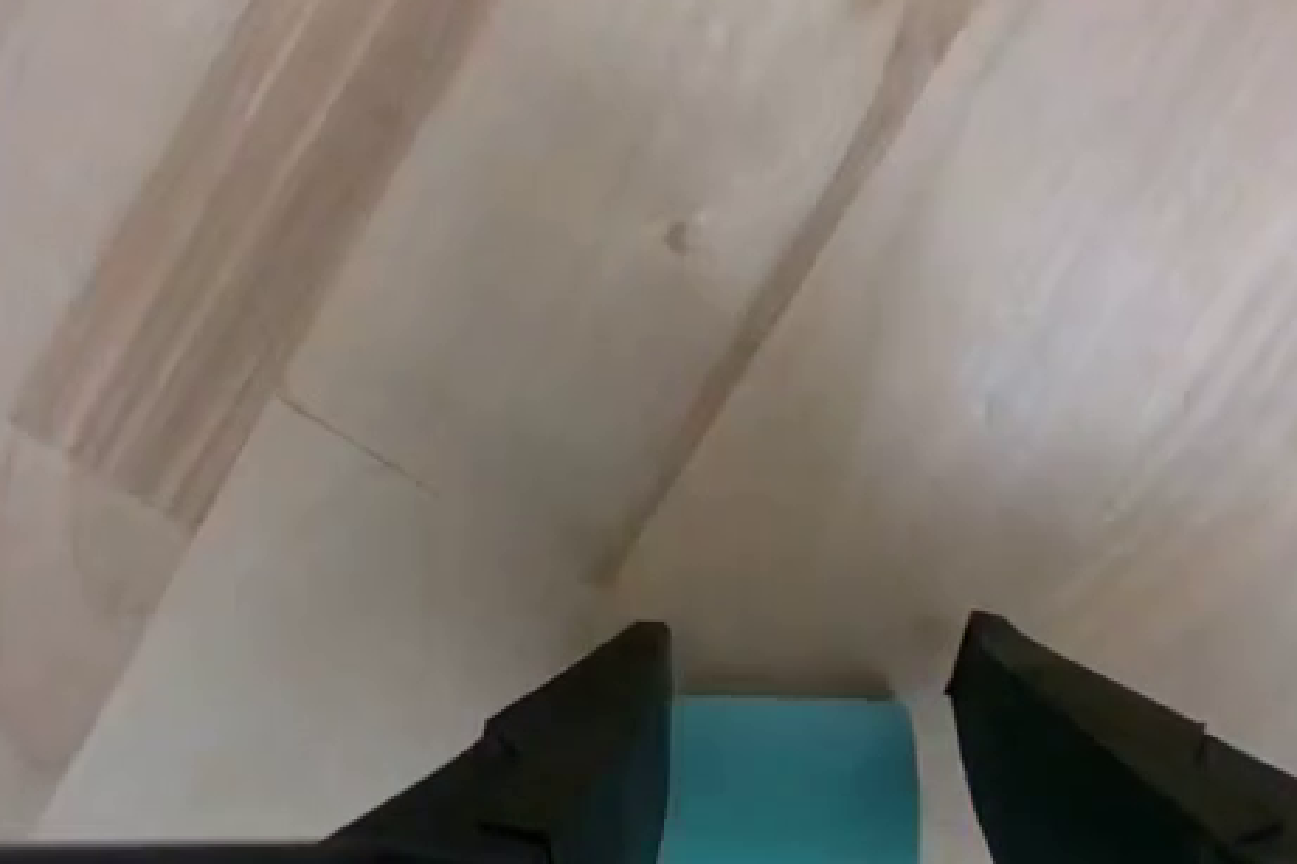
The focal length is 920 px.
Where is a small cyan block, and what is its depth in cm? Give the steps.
Pixel: (791, 840)
Edges: (666, 840), (919, 847)
Apparent size = √((919 − 666)² + (847 − 840)²) = 253 px
True size ≈ 2.6 cm
Distance from the camera = focal length × true size ÷ apparent size = 920 × 2.6 ÷ 253 = 9.5 cm
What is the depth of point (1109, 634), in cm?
11.3
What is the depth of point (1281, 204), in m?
0.106
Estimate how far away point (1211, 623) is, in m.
0.113
